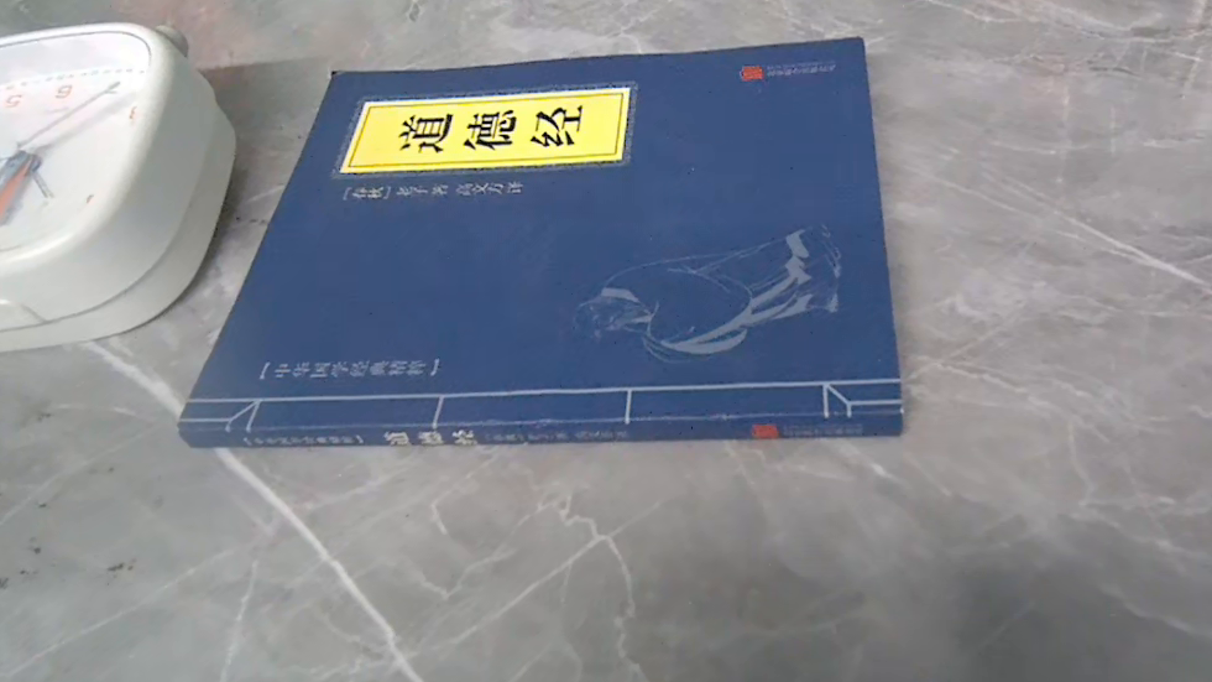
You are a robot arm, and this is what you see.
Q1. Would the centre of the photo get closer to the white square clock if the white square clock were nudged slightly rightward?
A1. yes

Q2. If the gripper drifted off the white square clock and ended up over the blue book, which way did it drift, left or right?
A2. right

